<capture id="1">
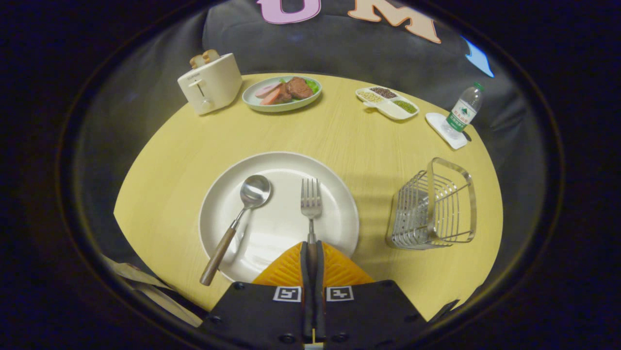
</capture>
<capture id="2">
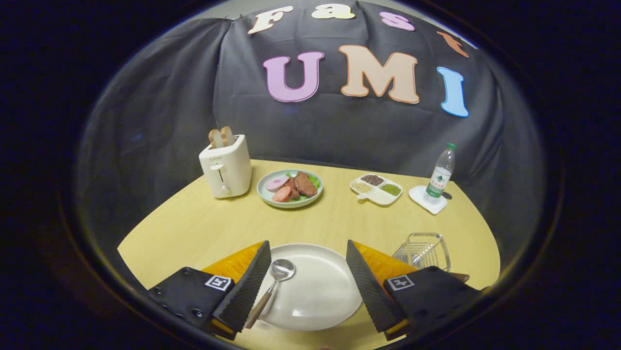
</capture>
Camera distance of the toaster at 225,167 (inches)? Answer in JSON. {"value_in": 16.7}
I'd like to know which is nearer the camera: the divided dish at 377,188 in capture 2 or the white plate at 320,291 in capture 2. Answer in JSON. {"value": "white plate"}
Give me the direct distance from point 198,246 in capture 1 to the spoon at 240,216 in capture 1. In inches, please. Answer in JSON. {"value_in": 4.7}
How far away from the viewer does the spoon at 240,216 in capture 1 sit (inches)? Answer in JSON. {"value_in": 8.1}
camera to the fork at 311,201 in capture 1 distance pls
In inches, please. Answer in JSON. {"value_in": 8.3}
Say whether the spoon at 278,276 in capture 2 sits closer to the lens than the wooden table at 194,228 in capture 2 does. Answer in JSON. {"value": true}
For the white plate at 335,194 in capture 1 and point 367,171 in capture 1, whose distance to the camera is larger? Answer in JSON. {"value": "point 367,171 in capture 1"}
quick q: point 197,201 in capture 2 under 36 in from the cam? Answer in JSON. {"value": true}
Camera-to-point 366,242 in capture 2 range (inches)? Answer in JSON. {"value_in": 12.8}
